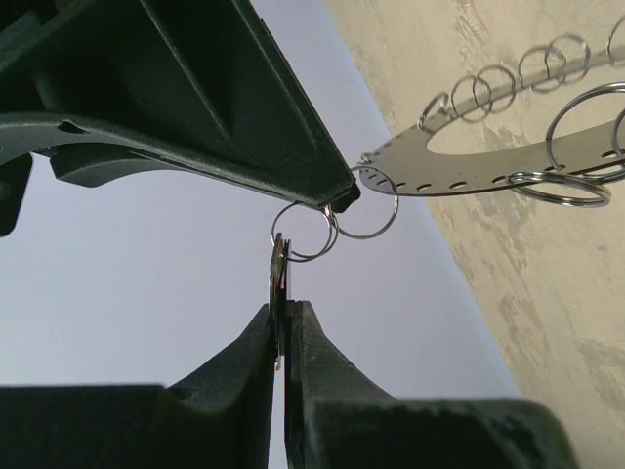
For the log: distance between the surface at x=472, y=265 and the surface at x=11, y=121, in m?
I get 0.577 m.
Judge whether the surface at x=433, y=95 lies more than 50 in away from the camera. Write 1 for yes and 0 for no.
0
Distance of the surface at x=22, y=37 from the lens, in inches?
Estimated at 4.4 in.
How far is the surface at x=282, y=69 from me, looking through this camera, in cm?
The surface at x=282, y=69 sits about 11.1 cm away.
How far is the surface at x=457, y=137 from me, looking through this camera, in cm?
It's about 48.4 cm away.
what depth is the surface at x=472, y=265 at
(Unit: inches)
About 23.5 in from the camera.
